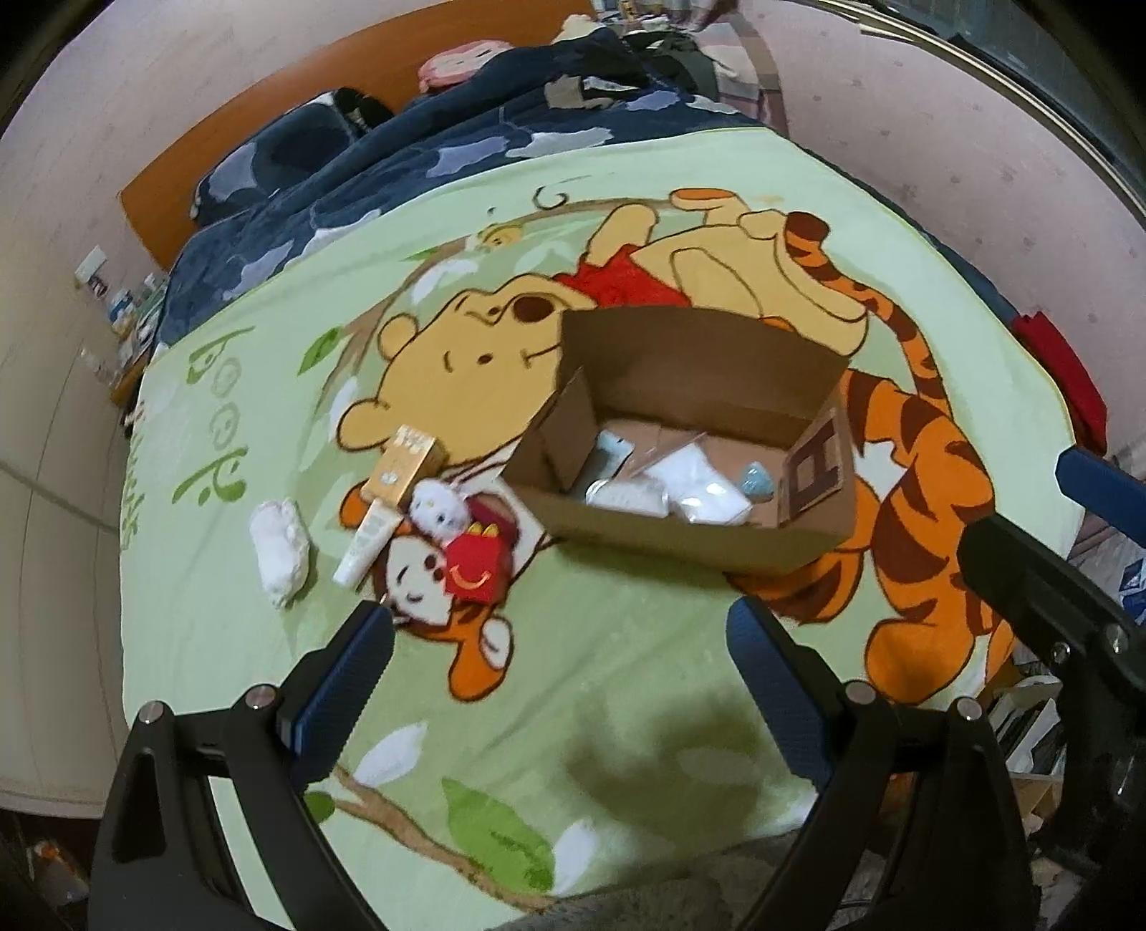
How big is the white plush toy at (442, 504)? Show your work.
Actual size: about 5.4 cm
Edges: (420, 531), (456, 489)
Size in pixels = sqrt((456 - 420)^2 + (531 - 489)^2) = 55 px
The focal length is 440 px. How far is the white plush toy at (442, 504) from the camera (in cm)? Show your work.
Distance from the camera = focal length * actual size / size in pixels = 440 * 5.4 / 55 = 43.2 cm
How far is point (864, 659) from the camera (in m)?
0.317
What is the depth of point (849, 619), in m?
0.338
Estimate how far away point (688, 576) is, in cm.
38.7
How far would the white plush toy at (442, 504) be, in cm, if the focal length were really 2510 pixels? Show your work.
Distance from the camera = focal length * actual size / size in pixels = 2510 * 5.4 / 55 = 246.4 cm
